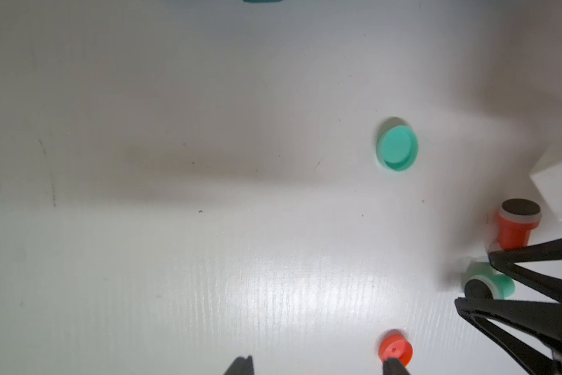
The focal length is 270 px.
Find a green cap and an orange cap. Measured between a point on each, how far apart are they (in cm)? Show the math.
Green cap: pixel (397, 144), depth: about 17.2 cm
Orange cap: pixel (394, 348), depth: about 21.2 cm
Difference across the image: about 14.1 cm
Depth difference = 21.2 - 17.2 = 4.0 cm
Total distance = sqrt(difference across the image^2 + depth difference^2) = sqrt(14.1^2 + 4.0^2) = 14.7 cm
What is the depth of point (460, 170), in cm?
19.2
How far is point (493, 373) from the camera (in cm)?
25.3
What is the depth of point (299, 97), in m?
0.154
